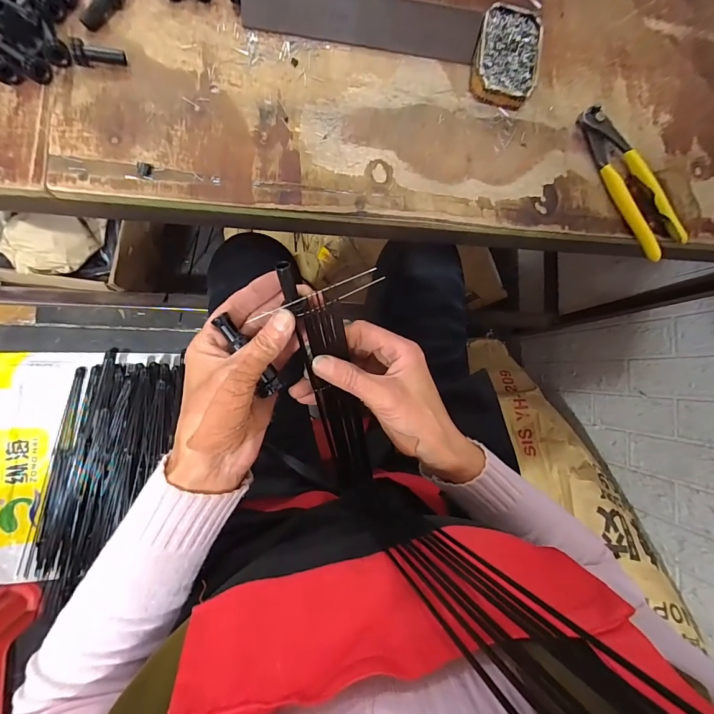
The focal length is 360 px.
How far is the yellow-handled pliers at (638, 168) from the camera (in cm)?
37.0
